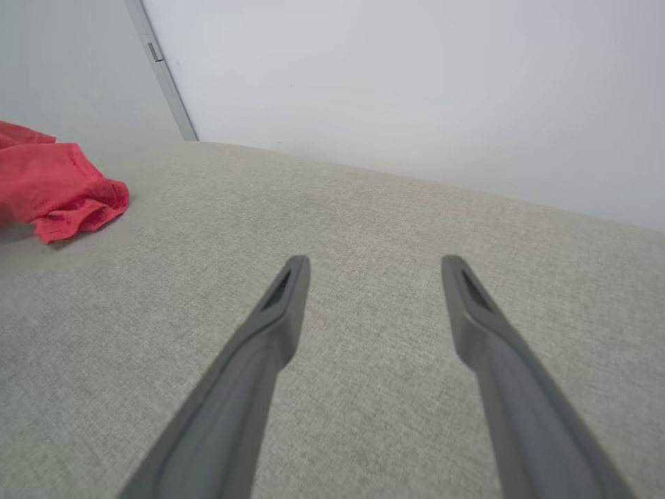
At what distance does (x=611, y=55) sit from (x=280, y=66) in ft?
1.556

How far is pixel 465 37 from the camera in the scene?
38.1 centimetres

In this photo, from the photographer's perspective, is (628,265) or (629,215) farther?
(629,215)

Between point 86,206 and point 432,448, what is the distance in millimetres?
348

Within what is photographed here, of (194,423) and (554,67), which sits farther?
(554,67)

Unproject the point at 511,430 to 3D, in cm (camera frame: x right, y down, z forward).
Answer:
(3.3, 3.4, 5.9)

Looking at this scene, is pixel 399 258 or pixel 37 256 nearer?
pixel 399 258

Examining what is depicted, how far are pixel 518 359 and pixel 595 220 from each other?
271 mm

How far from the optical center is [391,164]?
1.799 ft

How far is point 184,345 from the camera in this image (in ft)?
0.698

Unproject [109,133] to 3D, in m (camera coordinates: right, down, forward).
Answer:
(-0.451, -0.236, 0.725)

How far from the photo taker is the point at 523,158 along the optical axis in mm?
414

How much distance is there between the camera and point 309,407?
169mm

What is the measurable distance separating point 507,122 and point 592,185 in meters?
0.132

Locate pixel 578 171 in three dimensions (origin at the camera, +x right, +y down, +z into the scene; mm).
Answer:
(303, -97, 381)

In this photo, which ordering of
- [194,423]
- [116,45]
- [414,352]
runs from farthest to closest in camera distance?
1. [116,45]
2. [414,352]
3. [194,423]

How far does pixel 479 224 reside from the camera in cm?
26.7

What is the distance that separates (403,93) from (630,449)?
462 millimetres

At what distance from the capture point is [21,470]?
174 mm

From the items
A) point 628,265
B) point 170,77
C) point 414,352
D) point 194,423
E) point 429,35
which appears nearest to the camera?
point 194,423

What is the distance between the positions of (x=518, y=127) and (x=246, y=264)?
1.197 ft

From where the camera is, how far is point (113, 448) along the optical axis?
173mm

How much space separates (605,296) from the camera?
19.0 cm
